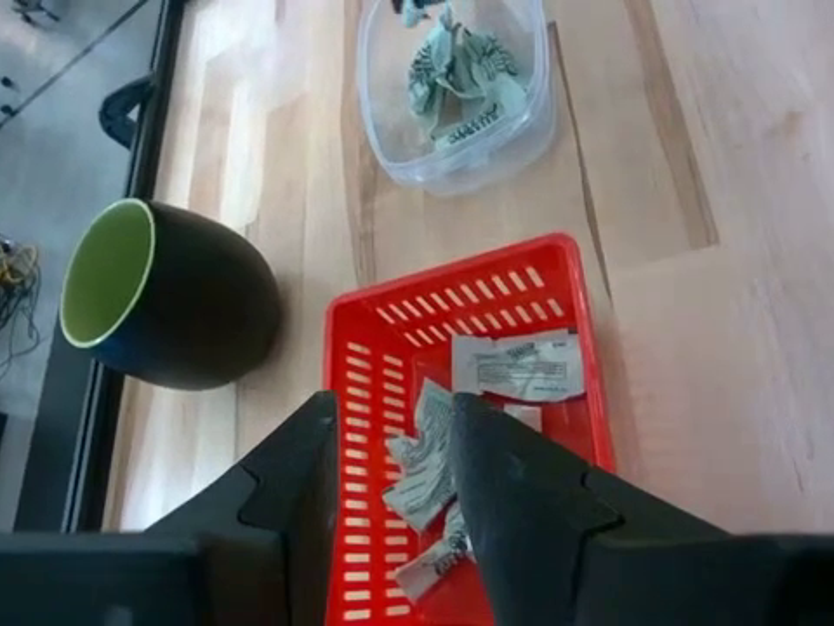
On which side, left or right, of the fingers is the stray packet seen at (527,367)?
right
Distance from the jaw tips to the cup along the approach axis (centimetres)?
17.0
How much more forward travel do the fingers need to be level with the red basket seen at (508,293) (centimetres)?
12.7
The red basket sideways from the fingers: how far (centimetres)? Positive means left.
-5.7
Looking at the image, is the cup situated on the gripper's left or right?
left
